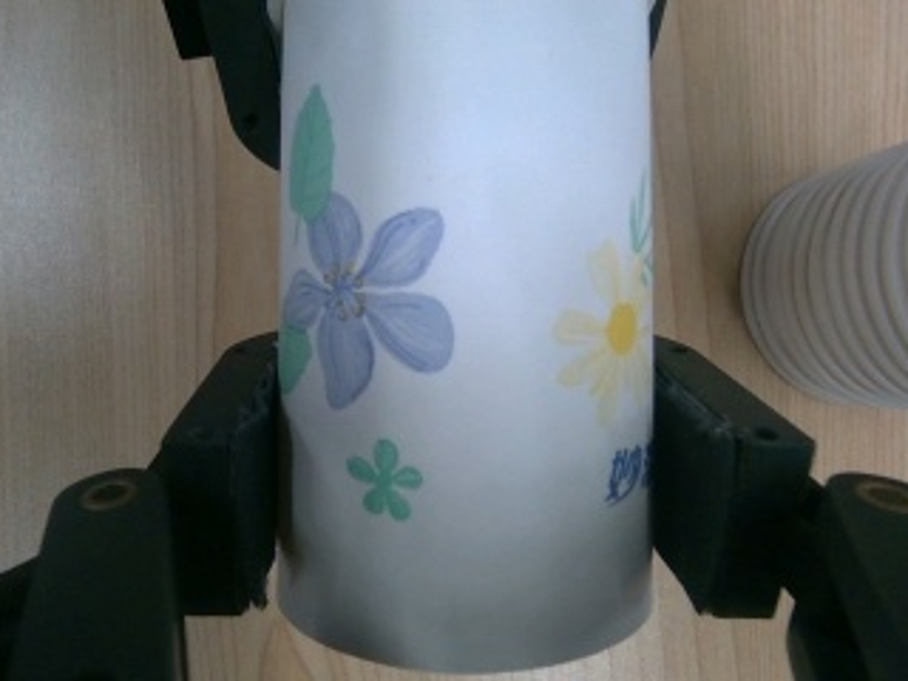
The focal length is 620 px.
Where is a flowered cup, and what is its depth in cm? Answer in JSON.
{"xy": [463, 231], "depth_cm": 6.5}
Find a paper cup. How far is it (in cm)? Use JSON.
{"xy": [875, 248], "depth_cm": 14.1}
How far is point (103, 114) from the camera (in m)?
0.166
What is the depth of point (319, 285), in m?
0.070
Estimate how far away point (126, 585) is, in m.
0.053
